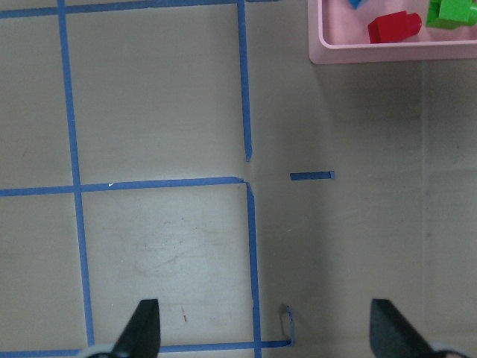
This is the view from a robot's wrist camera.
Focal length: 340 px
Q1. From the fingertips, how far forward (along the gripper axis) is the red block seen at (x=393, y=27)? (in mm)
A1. 293

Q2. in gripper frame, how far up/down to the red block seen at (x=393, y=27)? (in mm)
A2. up 218

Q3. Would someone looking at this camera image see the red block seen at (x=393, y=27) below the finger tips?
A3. no

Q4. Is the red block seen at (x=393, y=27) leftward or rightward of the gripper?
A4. right

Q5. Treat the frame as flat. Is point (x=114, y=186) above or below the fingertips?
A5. above

